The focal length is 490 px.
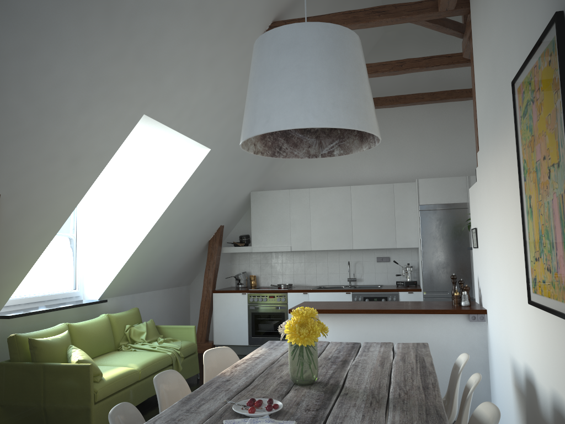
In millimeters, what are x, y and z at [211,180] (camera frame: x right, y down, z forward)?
(-866, -385, 5933)

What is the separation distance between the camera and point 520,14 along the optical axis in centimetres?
253

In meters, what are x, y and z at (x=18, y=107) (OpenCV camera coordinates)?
(-1.60, -0.63, 2.96)

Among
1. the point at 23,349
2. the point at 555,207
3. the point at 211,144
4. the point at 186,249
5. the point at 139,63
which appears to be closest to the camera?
the point at 555,207

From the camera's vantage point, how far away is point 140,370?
444 centimetres

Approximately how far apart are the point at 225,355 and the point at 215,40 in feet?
8.39

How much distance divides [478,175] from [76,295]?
439cm

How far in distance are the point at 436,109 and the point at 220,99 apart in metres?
3.78

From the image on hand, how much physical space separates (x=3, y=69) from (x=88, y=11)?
0.60 metres

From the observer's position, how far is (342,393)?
221 cm

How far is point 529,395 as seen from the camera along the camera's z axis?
2.70 m

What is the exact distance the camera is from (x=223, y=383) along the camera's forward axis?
2.42 m

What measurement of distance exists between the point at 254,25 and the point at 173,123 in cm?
116

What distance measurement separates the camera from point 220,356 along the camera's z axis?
3267 mm

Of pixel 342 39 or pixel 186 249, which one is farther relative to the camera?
pixel 186 249

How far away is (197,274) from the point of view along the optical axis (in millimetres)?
7943

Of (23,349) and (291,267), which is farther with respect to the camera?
(291,267)

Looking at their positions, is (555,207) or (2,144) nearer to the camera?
(555,207)

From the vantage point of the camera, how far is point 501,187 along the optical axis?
10.5 feet

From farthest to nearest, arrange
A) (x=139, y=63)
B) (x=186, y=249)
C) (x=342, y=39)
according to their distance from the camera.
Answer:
(x=186, y=249), (x=139, y=63), (x=342, y=39)

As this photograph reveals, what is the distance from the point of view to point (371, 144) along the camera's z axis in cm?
254

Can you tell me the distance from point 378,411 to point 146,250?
431 centimetres

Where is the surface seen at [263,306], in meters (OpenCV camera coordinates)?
(-0.27, 1.33, 6.89)
